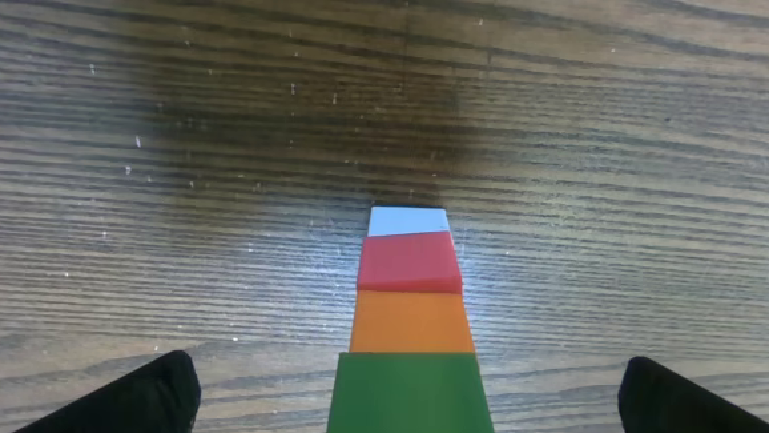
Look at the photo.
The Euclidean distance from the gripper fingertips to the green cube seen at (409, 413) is 25 millimeters.
